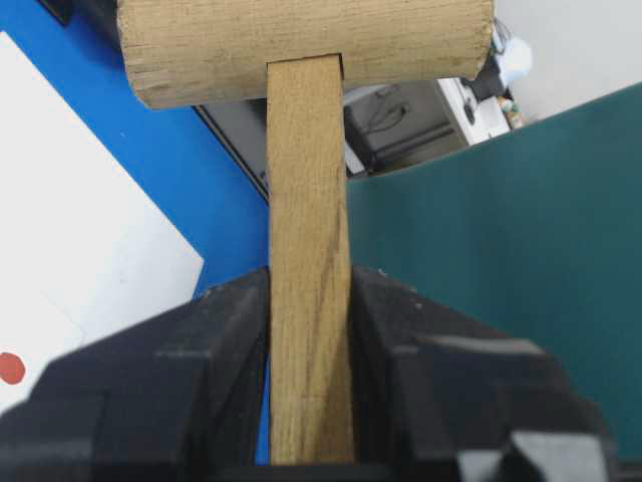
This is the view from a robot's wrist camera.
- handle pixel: (308,251)
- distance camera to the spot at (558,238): 530mm.
